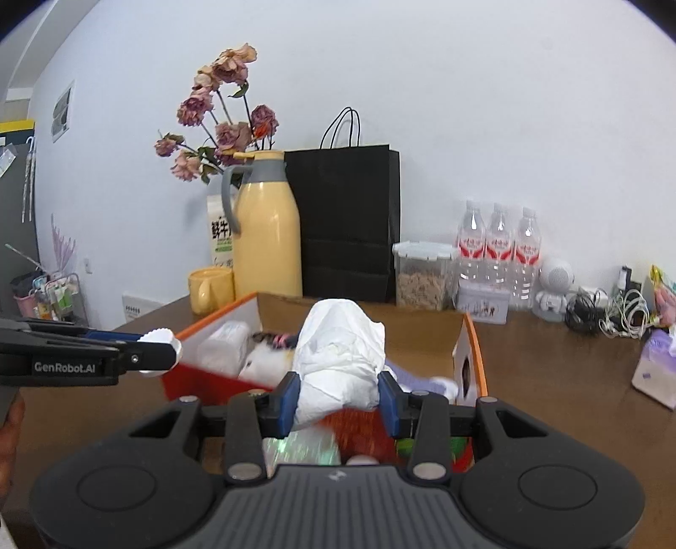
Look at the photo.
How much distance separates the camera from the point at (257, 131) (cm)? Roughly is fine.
51

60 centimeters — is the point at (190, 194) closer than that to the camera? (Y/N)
N

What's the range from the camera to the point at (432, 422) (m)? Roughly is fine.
0.08

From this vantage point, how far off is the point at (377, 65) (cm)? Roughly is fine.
58

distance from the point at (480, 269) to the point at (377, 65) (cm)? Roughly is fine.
53

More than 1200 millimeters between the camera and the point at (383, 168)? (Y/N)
N

